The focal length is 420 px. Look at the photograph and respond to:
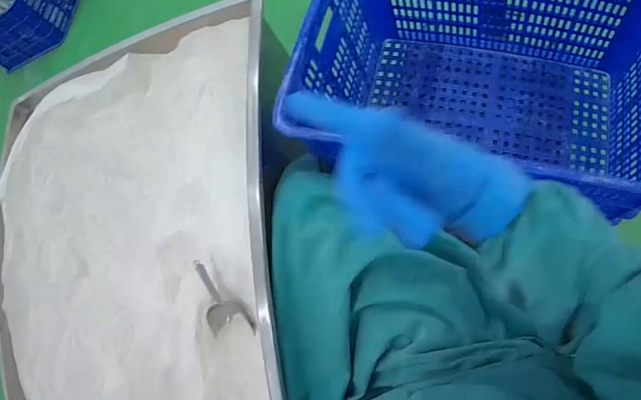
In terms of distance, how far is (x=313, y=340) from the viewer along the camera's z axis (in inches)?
20.63

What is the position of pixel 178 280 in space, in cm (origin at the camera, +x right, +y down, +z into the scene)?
(-30.6, 16.8, 84.6)

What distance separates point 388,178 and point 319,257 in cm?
25.3

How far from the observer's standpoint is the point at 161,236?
84.9cm

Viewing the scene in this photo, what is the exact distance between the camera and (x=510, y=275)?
29.8 centimetres

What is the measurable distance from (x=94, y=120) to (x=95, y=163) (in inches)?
3.77

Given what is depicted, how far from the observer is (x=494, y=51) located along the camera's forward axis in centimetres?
89.4

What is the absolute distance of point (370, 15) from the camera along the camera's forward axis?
0.836 meters

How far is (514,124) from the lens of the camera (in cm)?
84.6

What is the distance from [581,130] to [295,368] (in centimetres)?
76.7

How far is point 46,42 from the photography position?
1.851 m

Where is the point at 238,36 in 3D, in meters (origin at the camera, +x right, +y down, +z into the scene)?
(-0.173, -0.320, 0.781)

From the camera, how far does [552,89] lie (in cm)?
83.7

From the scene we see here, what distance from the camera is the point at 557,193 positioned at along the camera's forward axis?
283mm

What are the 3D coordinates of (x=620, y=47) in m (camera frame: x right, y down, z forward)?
(0.615, -0.329, 0.673)
